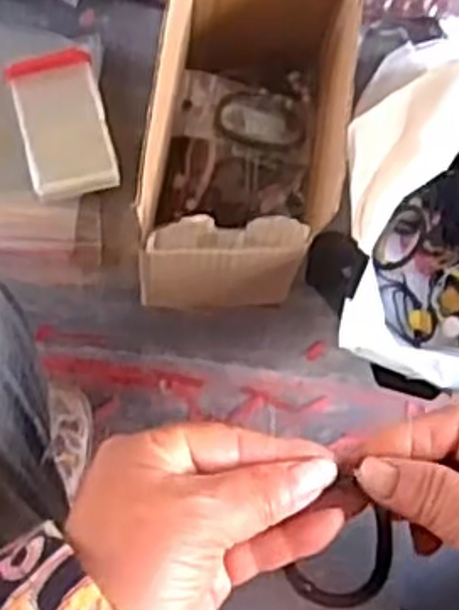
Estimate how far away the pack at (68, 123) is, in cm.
73.4
